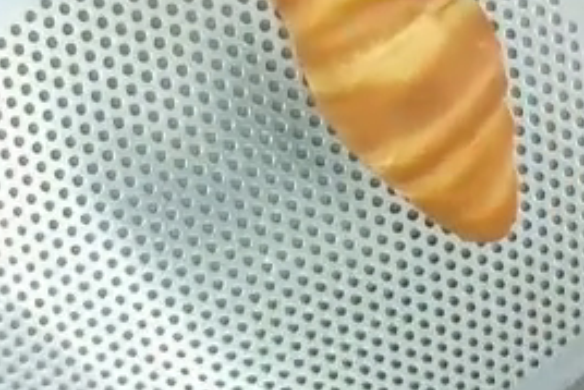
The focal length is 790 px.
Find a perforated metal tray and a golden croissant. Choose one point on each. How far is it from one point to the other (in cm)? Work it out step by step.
Perforated metal tray: at (138, 358), depth ≈ 33.2 cm
Golden croissant: at (397, 72), depth ≈ 25.8 cm
Offset across the image ≈ 14.7 cm
Depth offset = 33.2 − 25.8 = 7.4 cm
Distance = √(offset across the image² + depth offset²) = √(14.7² + 7.4²) = 16.5 cm
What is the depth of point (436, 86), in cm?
26.0
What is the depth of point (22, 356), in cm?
32.9
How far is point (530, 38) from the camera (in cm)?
30.6
